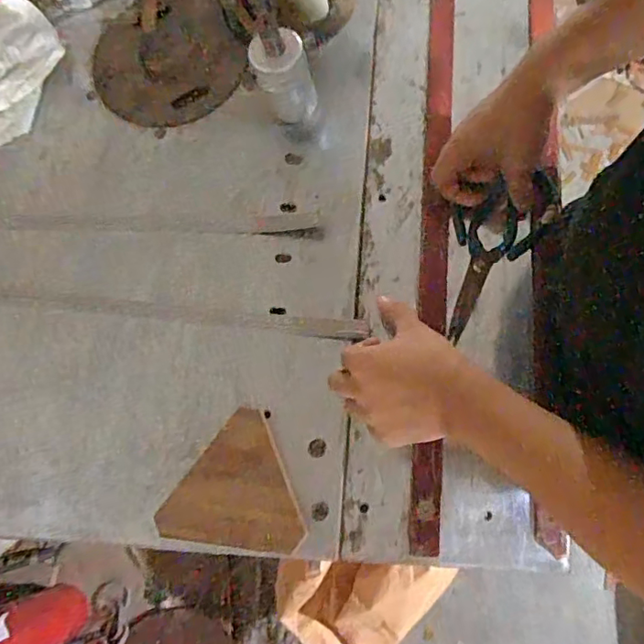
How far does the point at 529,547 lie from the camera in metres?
0.515

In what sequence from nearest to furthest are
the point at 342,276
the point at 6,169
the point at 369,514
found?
1. the point at 369,514
2. the point at 342,276
3. the point at 6,169

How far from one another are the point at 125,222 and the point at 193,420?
247 mm

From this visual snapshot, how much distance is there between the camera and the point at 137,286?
0.646 meters

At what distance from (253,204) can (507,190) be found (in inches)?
11.12

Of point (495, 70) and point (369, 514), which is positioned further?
point (495, 70)

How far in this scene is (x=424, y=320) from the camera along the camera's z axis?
22.71 inches

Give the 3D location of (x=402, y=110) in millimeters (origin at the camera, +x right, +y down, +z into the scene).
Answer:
(96, -251, 654)

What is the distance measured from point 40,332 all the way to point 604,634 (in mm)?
1346

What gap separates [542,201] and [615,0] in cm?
19.3

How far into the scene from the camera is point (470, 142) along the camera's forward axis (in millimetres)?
553

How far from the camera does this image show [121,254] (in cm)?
66.3

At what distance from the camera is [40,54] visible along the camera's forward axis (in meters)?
0.715

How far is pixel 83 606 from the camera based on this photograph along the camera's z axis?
1325 mm

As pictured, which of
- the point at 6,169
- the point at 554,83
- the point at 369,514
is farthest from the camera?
the point at 6,169

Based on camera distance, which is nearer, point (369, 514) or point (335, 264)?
point (369, 514)

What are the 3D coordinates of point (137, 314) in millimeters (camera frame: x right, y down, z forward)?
(-197, -9, 639)

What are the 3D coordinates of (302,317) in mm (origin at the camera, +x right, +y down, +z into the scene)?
(-19, -5, 607)

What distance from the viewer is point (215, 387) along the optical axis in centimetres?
60.4

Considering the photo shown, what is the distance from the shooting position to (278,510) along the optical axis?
21.98 inches

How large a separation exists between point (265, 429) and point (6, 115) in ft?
1.612

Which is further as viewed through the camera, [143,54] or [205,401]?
[143,54]

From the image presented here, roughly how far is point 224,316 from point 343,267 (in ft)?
0.451
